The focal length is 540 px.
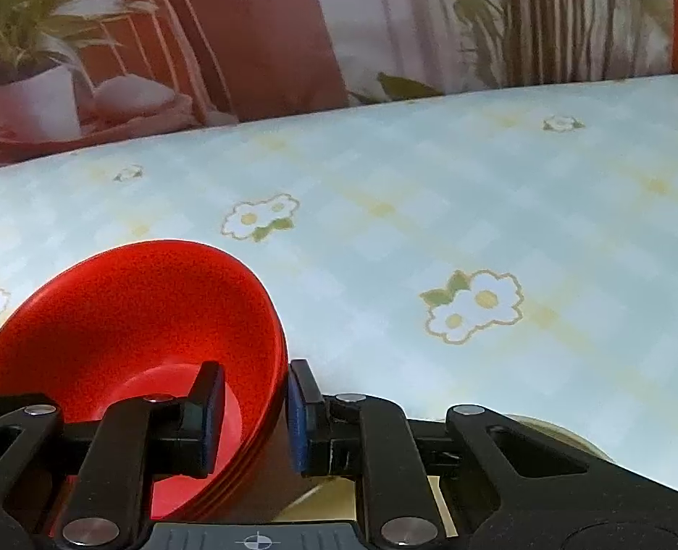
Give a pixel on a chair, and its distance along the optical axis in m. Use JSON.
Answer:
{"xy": [24, 30], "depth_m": 0.428}

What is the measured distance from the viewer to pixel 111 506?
59 mm

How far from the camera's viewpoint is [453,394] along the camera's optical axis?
0.211 metres

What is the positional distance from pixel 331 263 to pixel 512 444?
0.197 metres

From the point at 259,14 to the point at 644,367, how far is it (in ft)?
1.247

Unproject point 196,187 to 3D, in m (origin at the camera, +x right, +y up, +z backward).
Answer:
(-0.095, 0.059, -0.351)

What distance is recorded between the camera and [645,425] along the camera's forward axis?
17.9 cm

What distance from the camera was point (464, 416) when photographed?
0.092m

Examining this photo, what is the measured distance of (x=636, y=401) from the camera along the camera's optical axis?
0.187 meters

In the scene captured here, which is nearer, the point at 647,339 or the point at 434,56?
the point at 647,339

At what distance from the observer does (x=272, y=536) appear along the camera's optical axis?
0.192ft

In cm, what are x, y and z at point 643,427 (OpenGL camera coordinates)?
(11.8, -5.8, -17.8)

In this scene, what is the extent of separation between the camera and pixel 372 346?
236 mm

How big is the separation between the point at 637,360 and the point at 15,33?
56.9 centimetres

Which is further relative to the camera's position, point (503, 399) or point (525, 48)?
point (525, 48)

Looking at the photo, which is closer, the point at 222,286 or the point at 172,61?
the point at 222,286

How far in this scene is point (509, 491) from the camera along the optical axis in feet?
0.220

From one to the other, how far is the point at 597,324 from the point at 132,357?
193mm

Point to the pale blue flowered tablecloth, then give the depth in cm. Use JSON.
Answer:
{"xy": [531, 233], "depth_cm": 25.8}
